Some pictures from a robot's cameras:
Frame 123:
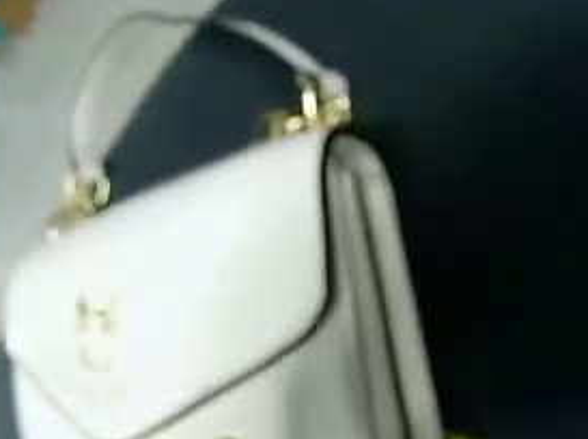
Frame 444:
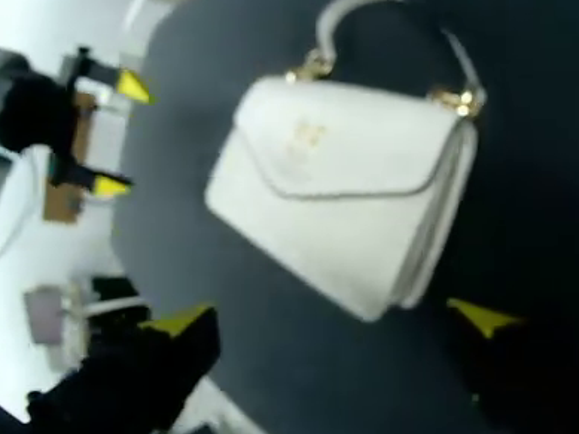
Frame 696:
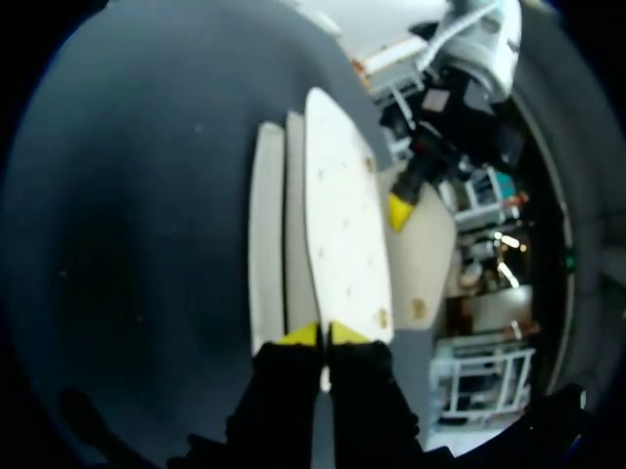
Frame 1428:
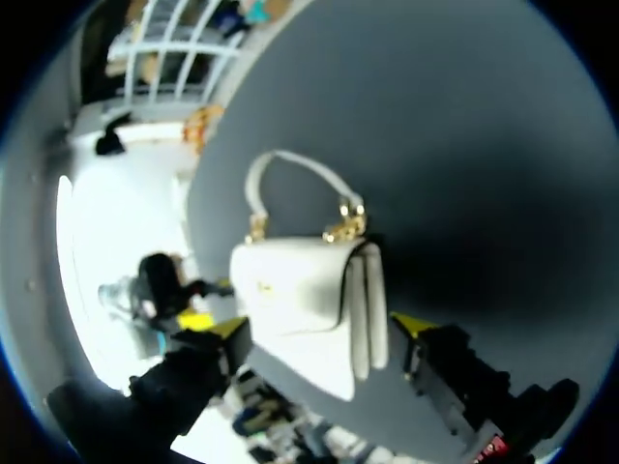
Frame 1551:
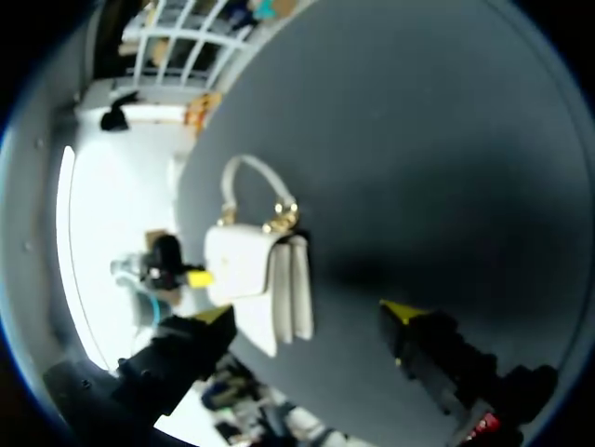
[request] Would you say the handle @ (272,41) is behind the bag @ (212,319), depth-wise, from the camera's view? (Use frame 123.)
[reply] yes
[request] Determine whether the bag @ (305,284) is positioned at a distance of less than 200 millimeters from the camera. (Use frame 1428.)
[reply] yes
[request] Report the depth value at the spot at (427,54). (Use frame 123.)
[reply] 153 millimeters
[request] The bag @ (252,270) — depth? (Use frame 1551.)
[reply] 191 millimeters
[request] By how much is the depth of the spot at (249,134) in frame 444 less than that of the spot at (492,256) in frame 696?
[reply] 2677 millimeters
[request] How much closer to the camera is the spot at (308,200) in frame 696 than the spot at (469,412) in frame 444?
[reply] 64 millimeters
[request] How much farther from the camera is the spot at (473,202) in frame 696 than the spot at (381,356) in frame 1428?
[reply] 1834 millimeters
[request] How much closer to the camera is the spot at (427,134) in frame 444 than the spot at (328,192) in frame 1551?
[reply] 27 millimeters
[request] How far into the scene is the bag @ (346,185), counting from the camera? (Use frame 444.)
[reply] 188 millimeters
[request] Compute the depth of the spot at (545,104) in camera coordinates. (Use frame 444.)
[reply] 143 millimeters
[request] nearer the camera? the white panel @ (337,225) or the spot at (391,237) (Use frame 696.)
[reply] the white panel @ (337,225)
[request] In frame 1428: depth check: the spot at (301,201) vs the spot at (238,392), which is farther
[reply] the spot at (238,392)
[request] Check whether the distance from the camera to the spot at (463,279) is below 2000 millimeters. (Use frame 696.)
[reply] no
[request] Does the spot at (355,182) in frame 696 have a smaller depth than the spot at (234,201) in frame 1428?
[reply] yes
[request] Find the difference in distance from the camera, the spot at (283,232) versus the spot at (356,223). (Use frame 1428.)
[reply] 97 millimeters
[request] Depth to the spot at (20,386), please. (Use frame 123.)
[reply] 189 millimeters
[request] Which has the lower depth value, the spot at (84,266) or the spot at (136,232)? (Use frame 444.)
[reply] the spot at (136,232)
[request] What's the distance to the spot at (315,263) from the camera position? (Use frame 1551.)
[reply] 205 millimeters
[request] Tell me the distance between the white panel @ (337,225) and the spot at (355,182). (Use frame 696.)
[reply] 52 millimeters
